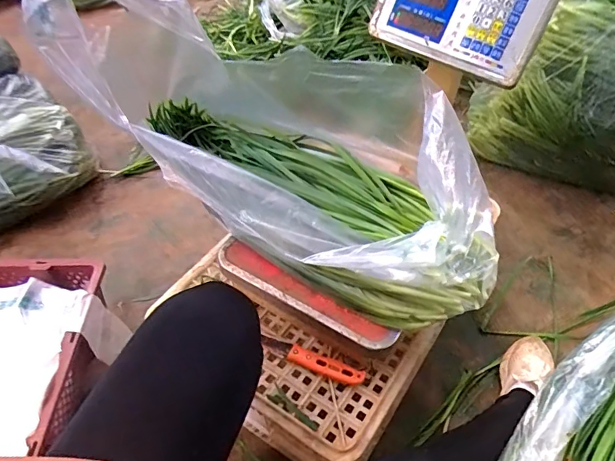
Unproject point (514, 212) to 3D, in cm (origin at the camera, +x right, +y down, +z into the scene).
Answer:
(49.4, -4.2, 100.4)

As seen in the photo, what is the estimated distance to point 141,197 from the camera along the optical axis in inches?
40.35

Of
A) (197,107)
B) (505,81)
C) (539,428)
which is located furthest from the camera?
(197,107)

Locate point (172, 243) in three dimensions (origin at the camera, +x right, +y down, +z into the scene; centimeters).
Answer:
(-28.5, 3.1, 96.9)

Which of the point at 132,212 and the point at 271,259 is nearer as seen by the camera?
the point at 271,259

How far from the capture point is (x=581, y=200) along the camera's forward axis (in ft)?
3.370

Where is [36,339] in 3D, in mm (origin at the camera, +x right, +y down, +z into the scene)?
(-416, 171, 715)

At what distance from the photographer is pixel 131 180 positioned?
41.88 inches

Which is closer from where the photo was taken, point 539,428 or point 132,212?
point 539,428

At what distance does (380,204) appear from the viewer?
56.1 cm

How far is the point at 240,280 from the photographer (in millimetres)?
631

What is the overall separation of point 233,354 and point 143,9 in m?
0.363

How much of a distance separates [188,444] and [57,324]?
382 millimetres

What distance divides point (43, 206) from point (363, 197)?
2.391 feet

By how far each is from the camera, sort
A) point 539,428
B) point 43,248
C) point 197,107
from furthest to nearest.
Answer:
point 43,248, point 197,107, point 539,428

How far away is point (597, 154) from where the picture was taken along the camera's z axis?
3.078 ft

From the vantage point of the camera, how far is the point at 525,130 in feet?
3.201

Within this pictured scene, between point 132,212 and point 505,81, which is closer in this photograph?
point 505,81

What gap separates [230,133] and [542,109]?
2.227 ft

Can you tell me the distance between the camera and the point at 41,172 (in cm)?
93.9

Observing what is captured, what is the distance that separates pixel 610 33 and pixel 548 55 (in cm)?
12.0

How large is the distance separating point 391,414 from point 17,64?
1136 mm

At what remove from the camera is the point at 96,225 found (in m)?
0.974
